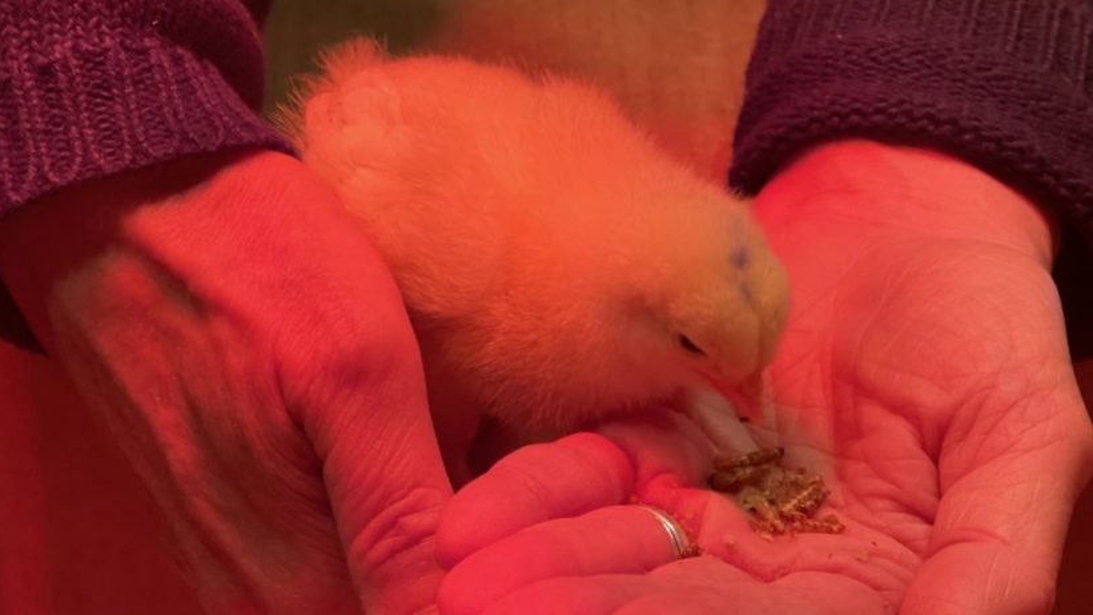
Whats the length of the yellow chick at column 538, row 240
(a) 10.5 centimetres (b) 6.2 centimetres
a
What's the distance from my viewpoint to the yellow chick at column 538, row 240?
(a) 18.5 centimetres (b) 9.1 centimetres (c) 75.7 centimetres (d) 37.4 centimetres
d
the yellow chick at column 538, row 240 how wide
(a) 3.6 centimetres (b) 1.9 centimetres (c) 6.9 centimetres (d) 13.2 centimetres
c
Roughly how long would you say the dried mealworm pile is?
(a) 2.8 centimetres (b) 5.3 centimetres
a
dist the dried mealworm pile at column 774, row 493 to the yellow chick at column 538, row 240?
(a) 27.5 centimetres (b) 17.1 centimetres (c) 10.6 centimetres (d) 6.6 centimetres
d
